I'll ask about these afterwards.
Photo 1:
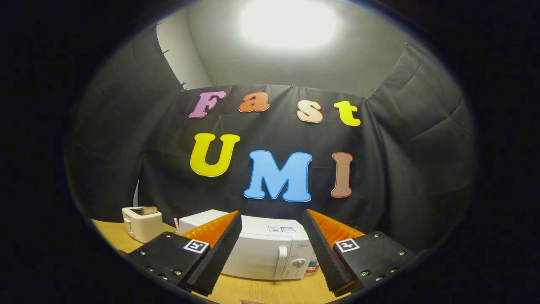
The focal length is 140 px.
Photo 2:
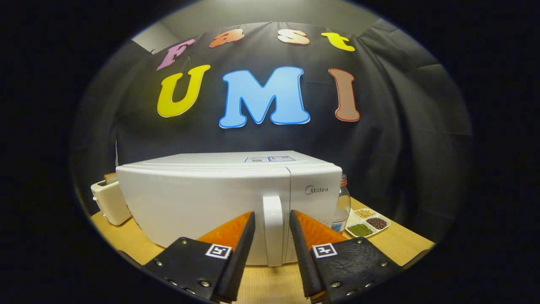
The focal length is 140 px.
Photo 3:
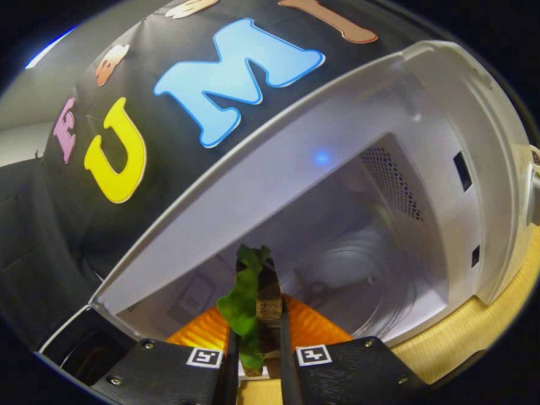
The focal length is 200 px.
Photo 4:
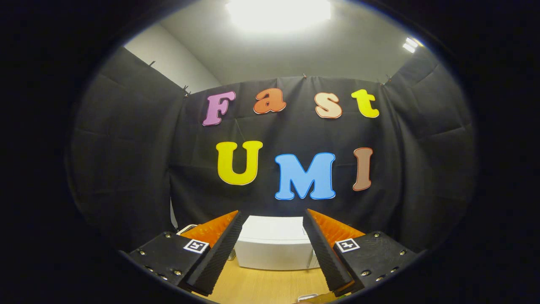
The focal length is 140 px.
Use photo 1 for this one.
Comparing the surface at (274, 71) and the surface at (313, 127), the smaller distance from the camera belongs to the surface at (313, 127).
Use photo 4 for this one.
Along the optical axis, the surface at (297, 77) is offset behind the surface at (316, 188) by 173 mm.
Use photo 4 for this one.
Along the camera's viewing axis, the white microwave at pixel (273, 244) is 407 mm out.
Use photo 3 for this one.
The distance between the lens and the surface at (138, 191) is 472 mm.
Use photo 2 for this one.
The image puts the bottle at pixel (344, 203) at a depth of 213 mm.
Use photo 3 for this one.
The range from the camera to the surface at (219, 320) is 91 mm.
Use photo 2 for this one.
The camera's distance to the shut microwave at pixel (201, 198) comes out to 138 mm.
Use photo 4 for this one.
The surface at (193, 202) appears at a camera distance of 827 mm.
